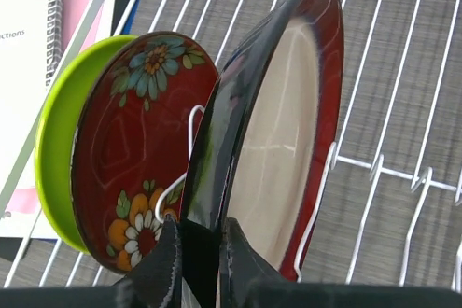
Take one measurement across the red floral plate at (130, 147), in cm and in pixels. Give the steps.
Actual size ≈ 14.1 cm
Edges: (93, 257), (171, 32)
Apparent size = √((171 - 93)² + (257 - 32)²) = 238 px
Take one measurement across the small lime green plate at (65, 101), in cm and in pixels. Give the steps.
Actual size ≈ 10.8 cm
Edges: (53, 228), (95, 42)
Apparent size = √((95 - 53)² + (228 - 42)²) = 191 px
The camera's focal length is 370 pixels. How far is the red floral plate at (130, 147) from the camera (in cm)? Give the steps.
Distance = focal length × actual size / apparent size = 370 × 14.1 / 238 = 21.9 cm
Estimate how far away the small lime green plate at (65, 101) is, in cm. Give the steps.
Distance = focal length × actual size / apparent size = 370 × 10.8 / 191 = 20.9 cm
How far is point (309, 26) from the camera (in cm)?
19.6
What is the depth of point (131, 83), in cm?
21.7
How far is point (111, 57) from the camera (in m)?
0.200
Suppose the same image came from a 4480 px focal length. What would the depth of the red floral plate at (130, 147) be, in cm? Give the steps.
Distance = focal length × actual size / apparent size = 4480 × 14.1 / 238 = 265.4 cm
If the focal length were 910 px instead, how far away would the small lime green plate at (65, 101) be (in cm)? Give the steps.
Distance = focal length × actual size / apparent size = 910 × 10.8 / 191 = 51.5 cm
